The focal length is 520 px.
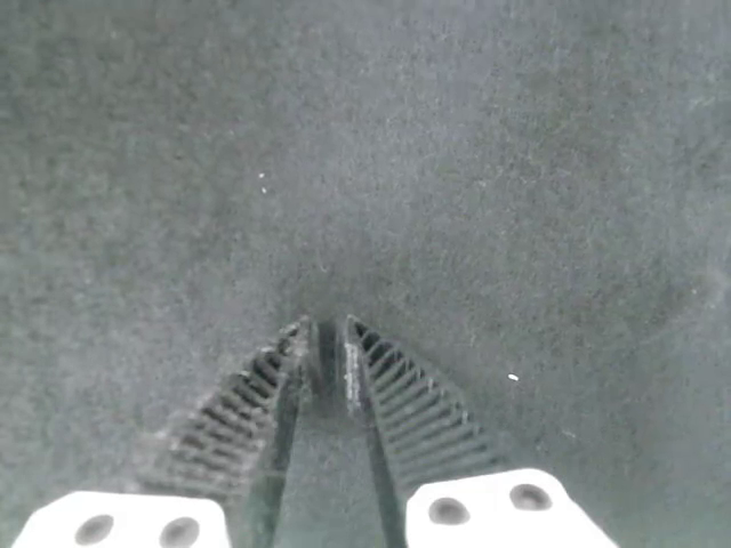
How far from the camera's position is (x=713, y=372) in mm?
140

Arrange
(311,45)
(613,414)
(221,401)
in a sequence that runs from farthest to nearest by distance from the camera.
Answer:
(613,414) > (311,45) > (221,401)

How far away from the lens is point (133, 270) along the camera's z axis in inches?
4.57

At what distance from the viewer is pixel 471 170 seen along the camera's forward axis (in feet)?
0.41

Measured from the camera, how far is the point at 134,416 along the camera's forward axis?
0.12 meters

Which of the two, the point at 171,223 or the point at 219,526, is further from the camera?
the point at 171,223

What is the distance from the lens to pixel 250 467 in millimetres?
81

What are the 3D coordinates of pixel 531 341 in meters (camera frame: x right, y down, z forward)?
(0.044, 0.019, 0.132)

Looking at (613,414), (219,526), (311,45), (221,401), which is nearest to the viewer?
(219,526)

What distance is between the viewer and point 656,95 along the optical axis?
12.9 centimetres

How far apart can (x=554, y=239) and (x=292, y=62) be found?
0.07 meters

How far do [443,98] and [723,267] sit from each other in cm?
8.7

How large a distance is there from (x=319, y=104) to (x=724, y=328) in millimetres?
121

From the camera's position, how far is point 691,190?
0.13m

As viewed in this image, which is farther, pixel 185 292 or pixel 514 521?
pixel 185 292

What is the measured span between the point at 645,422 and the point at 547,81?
92 millimetres

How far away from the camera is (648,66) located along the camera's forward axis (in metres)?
0.13

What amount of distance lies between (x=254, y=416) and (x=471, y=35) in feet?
0.32

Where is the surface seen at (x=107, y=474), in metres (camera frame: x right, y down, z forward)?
(-0.058, 0.048, 0.121)

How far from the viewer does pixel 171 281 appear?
118mm

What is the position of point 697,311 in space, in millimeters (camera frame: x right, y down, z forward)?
(89, 11, 137)

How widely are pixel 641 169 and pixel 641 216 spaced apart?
1.2 cm

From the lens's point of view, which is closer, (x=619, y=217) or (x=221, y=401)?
(x=221, y=401)
